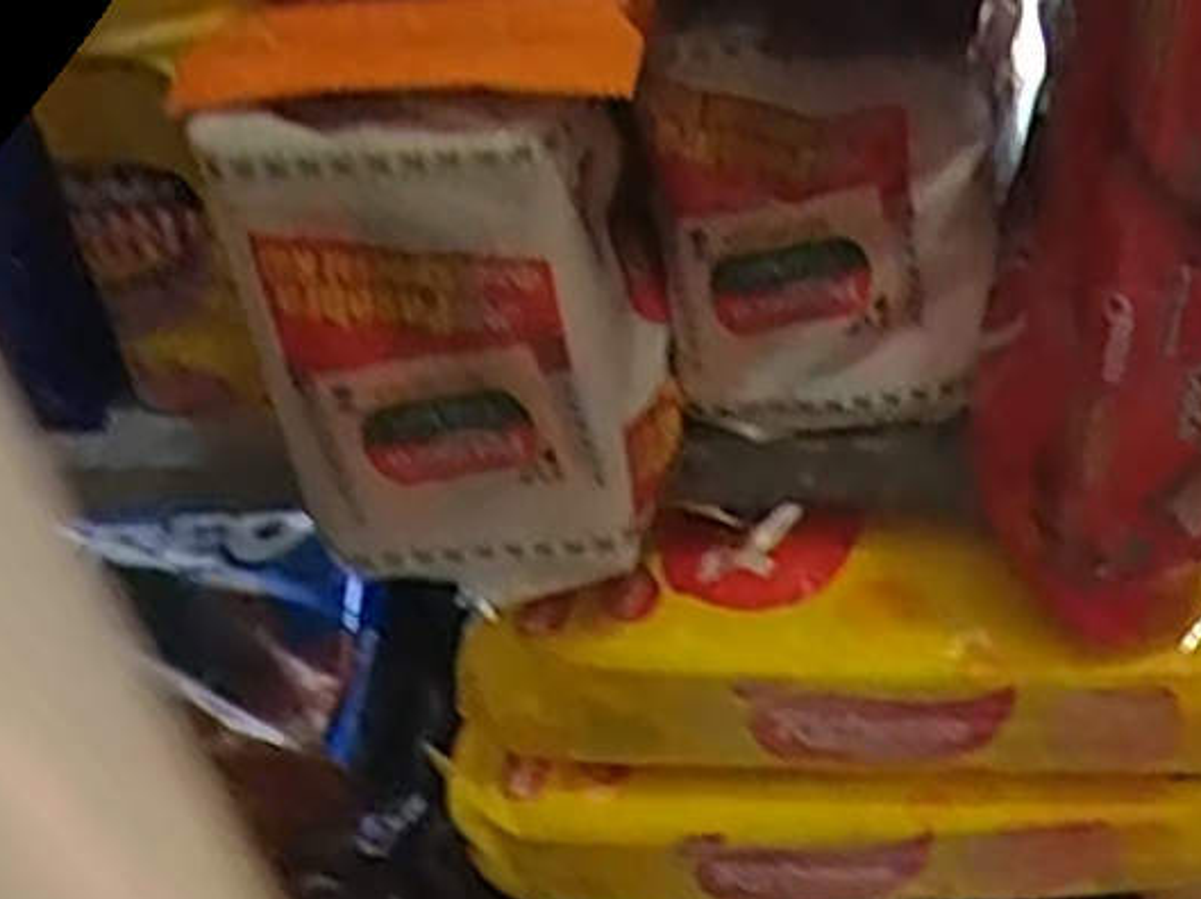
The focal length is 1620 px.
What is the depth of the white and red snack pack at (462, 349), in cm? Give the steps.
Endpoints: (494, 96), (494, 605)
Actual span: about 11.3 cm
Span in the image = 605 - 96 = 509 px
Distance from the camera = focal length * actual span / span in the image = 1620 * 11.3 / 509 = 36.0 cm
